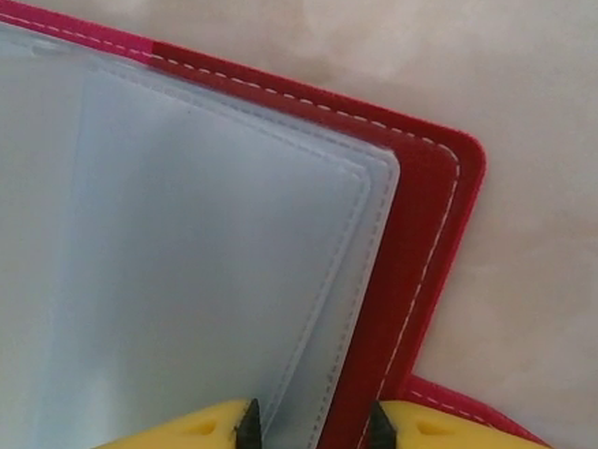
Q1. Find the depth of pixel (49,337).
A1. 11.2 cm

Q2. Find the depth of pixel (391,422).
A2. 8.1 cm

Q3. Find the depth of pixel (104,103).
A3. 10.1 cm

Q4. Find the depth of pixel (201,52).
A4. 9.5 cm

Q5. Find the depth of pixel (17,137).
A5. 10.5 cm

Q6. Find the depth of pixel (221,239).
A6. 9.8 cm

